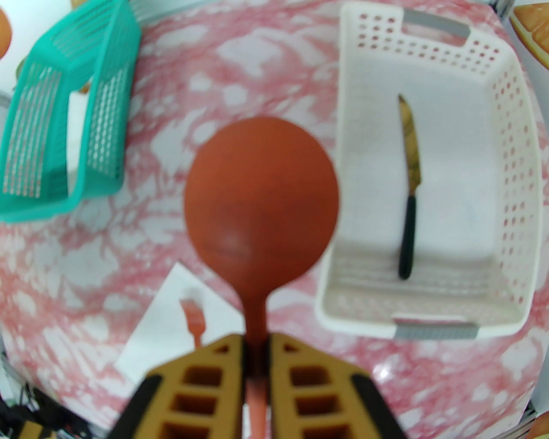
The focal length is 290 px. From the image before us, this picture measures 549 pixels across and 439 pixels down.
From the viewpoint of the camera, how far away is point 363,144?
274 millimetres

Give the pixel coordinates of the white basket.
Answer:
(343, 300)

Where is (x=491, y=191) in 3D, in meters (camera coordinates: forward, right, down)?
(0.232, 0.260, -0.017)

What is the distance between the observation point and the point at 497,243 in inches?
8.74

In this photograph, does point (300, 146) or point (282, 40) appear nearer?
point (300, 146)

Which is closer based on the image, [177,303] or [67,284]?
[177,303]

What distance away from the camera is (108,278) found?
1.095 ft

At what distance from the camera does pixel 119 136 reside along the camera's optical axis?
1.079ft

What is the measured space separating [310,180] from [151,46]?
1.388 ft

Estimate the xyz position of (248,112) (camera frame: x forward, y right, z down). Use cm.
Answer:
(31.2, -1.0, -10.5)

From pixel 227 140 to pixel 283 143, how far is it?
0.045 feet

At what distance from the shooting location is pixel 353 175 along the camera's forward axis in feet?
0.897

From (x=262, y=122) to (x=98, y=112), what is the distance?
11.09 inches

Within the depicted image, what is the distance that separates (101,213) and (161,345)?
193mm

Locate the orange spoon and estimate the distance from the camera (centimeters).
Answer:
(261,202), 6.7 centimeters

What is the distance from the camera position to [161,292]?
1.020 ft

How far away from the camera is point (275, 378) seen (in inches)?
2.44

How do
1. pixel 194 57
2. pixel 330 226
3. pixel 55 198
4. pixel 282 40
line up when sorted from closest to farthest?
pixel 330 226, pixel 282 40, pixel 194 57, pixel 55 198

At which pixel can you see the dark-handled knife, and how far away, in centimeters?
(413,185), 25.3 centimeters

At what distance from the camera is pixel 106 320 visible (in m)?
0.329
